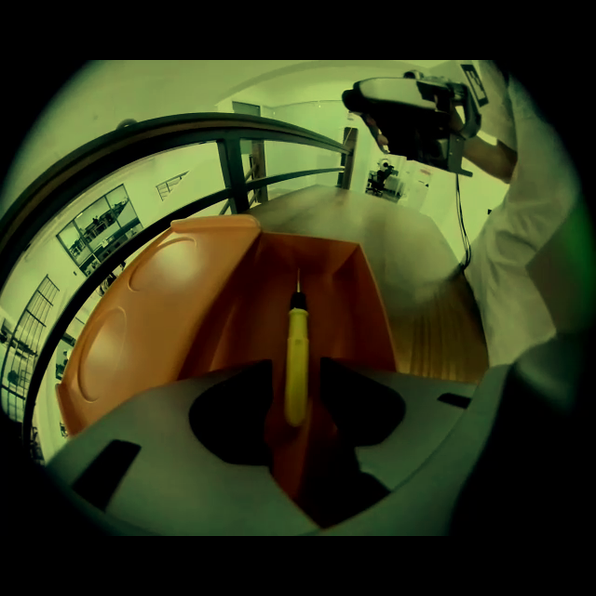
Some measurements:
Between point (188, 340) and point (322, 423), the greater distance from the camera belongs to point (322, 423).
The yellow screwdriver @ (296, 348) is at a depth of 10.3 centimetres.
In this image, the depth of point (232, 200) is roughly 36.8 centimetres.
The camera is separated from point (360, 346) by 11.9 centimetres.
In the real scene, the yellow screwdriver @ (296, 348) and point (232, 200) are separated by 47.2 centimetres, point to point.
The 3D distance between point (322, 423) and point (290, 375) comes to 6.9 centimetres.
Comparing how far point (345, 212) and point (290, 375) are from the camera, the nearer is point (290, 375).
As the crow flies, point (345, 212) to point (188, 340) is 43.8 centimetres.
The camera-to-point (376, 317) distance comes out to 10.0 centimetres.
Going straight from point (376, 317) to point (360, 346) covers 3.6 centimetres.
